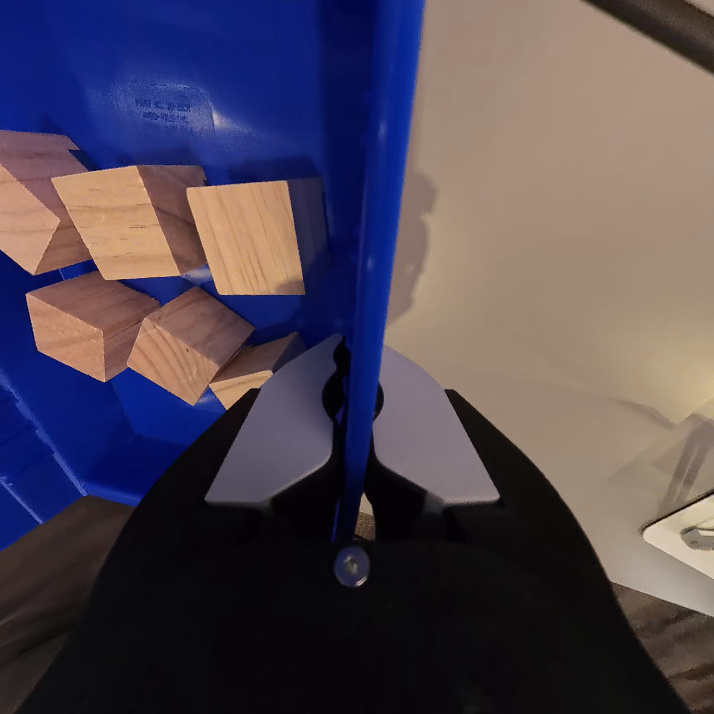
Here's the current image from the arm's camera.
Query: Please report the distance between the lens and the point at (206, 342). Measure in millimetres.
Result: 144
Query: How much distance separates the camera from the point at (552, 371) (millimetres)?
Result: 335
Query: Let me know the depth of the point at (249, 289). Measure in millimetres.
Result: 117
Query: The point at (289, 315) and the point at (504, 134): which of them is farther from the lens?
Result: point at (504, 134)
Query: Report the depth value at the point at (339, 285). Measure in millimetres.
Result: 148
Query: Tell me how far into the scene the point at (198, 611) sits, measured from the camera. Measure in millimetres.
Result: 45
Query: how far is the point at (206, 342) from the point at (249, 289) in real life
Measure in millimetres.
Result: 46
